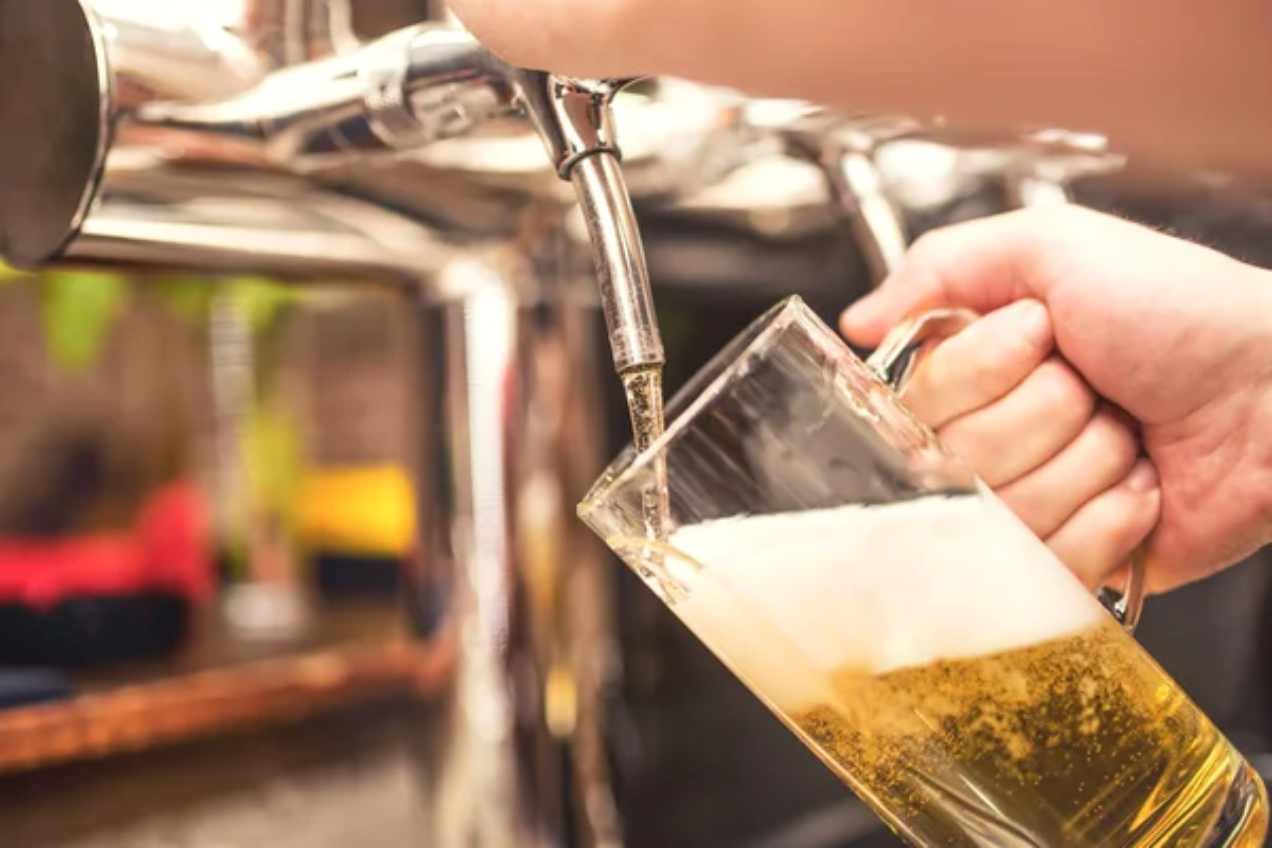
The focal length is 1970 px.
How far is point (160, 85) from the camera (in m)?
0.58
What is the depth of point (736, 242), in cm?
81.5
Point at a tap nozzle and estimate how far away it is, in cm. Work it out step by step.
Position in the image: (598, 202)
Edge pixels: (560, 77), (647, 367)
Span in pixels = √((647 − 560)² + (367 − 77)²) = 303 px
Physical span ≈ 8.1 cm
Depth = focal length × physical span ÷ span in pixels = 1970 × 8.1 ÷ 303 = 52.7 cm
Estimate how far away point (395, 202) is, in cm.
67.3
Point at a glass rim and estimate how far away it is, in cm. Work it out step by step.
Position in the image: (694, 399)
Edge pixels: (579, 516), (798, 295)
Span in pixels = √((798 − 579)² + (516 − 295)²) = 311 px
Physical span ≈ 8.2 cm
Depth = focal length × physical span ÷ span in pixels = 1970 × 8.2 ÷ 311 = 51.9 cm
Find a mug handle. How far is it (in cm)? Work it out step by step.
Position in the image: (899, 376)
Edge pixels: (899, 325), (1141, 613)
Span in pixels = √((1141 − 899)² + (613 − 325)²) = 376 px
Physical span ≈ 11.3 cm
Depth = focal length × physical span ÷ span in pixels = 1970 × 11.3 ÷ 376 = 59.2 cm
